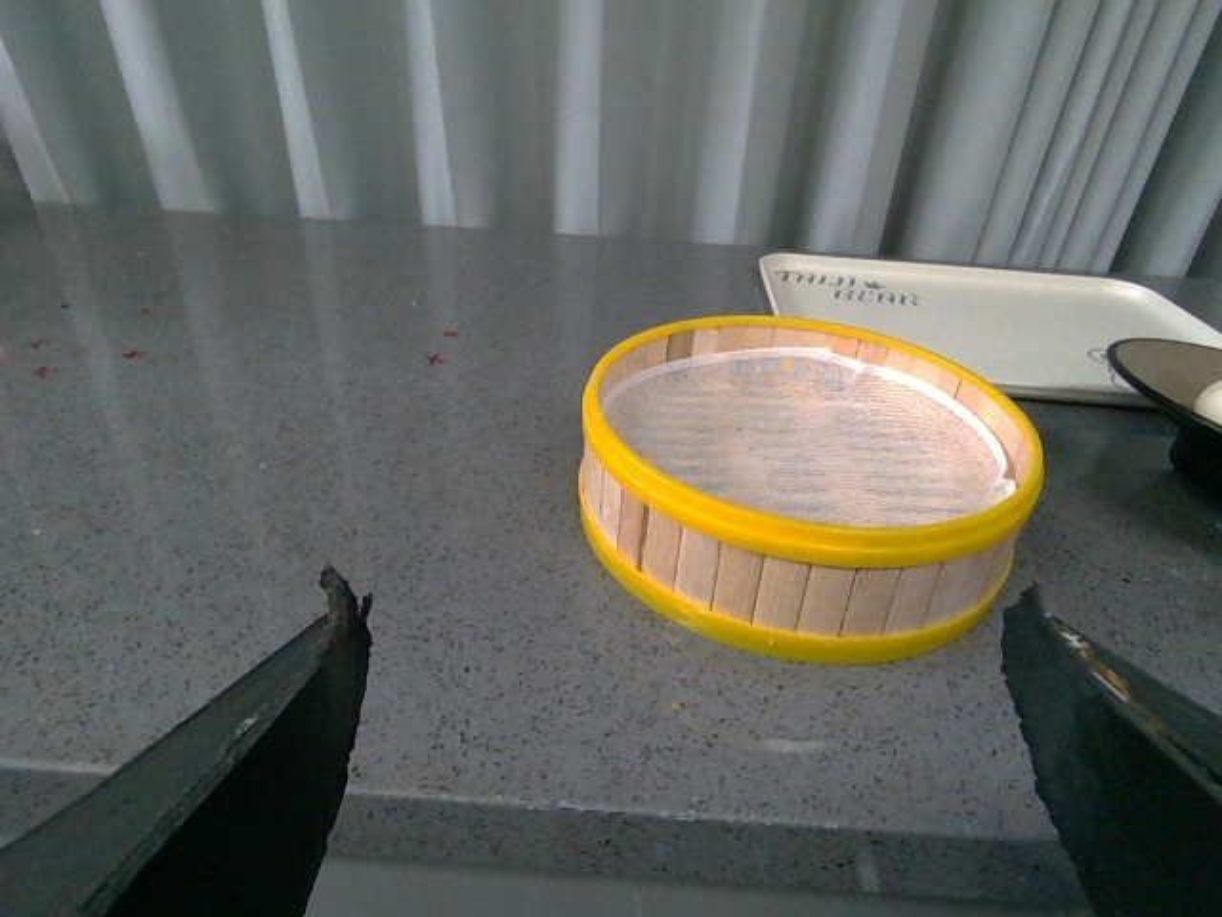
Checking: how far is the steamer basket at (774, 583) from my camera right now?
Estimated at 11.7 in.
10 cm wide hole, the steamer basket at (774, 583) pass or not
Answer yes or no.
no
